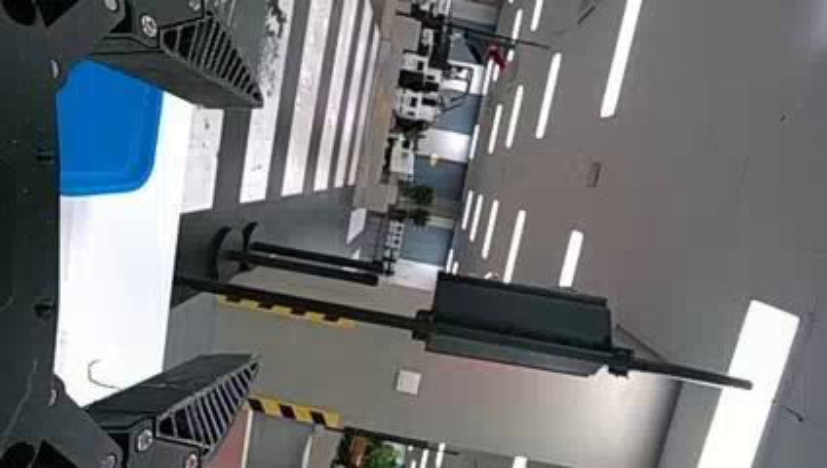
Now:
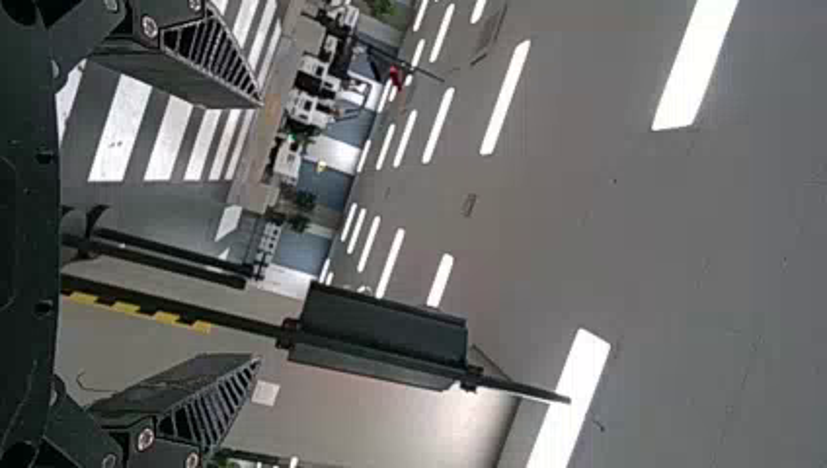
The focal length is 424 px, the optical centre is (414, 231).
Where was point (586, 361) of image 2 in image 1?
[765, 339]
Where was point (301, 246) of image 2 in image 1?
[424, 239]
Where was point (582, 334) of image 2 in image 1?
[757, 307]
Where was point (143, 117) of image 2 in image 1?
[274, 140]
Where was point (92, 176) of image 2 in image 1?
[242, 198]
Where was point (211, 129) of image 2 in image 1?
[331, 140]
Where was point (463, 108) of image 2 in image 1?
[574, 71]
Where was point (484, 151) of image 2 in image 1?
[605, 113]
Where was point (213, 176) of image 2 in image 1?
[338, 183]
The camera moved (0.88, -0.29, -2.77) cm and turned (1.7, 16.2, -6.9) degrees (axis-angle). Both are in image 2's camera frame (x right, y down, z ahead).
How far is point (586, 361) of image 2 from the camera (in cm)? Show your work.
In image 1: (765, 339)
Lens distortion: small
Corrected for the turn = (765, 339) rotated by (-1.7, -16.2, 6.9) degrees = (587, 363)
Parallax in y = 363 - 361 = 2 px, too small to triangulate
Depth by eye ≈ 224.8 cm
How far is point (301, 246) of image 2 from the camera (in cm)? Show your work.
In image 1: (424, 239)
Lens distortion: small
Corrected for the turn = (424, 239) rotated by (-1.7, -16.2, 6.9) degrees = (300, 246)
Parallax in x = 300 - 301 = -1 px, too small to triangulate
Depth by eye ≈ 1033.7 cm
